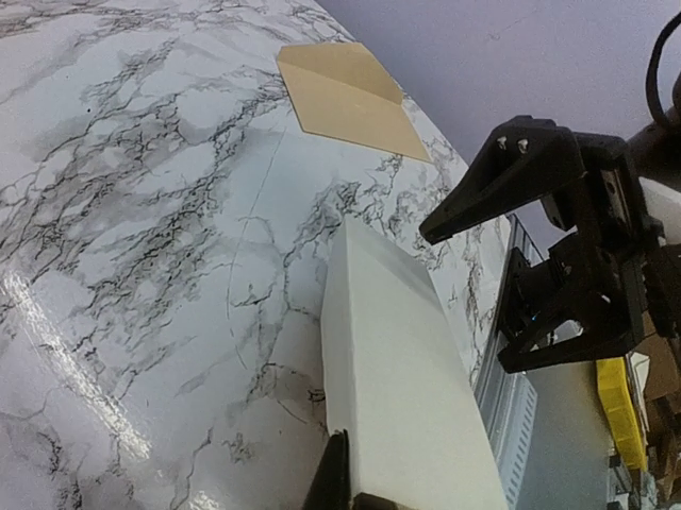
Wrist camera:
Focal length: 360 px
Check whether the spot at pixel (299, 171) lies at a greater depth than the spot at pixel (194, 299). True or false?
True
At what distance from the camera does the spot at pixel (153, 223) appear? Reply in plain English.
Somewhere near 18.9 cm.
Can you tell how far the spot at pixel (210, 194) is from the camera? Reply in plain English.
I'd say 22.3 cm.
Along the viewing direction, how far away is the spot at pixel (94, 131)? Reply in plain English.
Maybe 18.2 cm.
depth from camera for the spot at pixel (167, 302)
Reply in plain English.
Around 17.6 cm.
